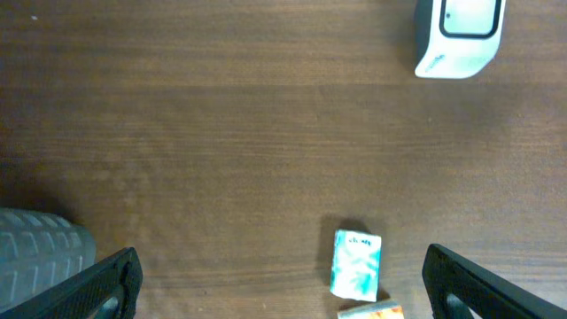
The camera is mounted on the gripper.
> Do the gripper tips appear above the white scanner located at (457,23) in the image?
no
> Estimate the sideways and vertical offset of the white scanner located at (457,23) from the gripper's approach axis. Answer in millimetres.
215mm to the right, 69mm up
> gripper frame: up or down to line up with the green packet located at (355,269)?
down
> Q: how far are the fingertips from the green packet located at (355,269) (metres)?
0.276m
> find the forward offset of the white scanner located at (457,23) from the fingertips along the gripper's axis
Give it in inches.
12.7in
